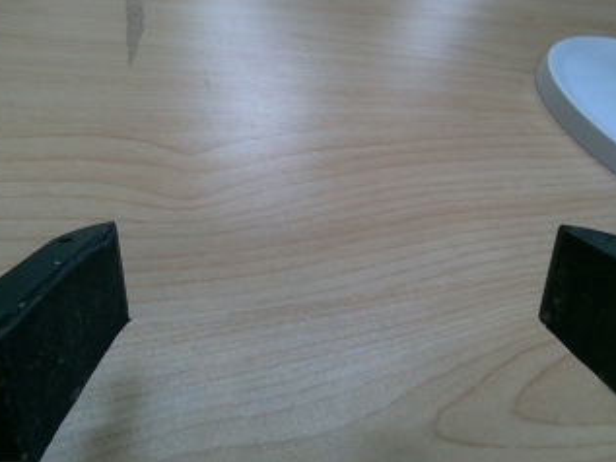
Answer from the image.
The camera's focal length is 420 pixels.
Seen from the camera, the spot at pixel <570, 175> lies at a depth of 21.7 centimetres.
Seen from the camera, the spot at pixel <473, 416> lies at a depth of 12.2 centimetres.
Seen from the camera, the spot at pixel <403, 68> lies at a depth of 25.3 centimetres.
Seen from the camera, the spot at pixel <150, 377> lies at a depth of 11.0 centimetres.
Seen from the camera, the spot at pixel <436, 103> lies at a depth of 23.4 centimetres.
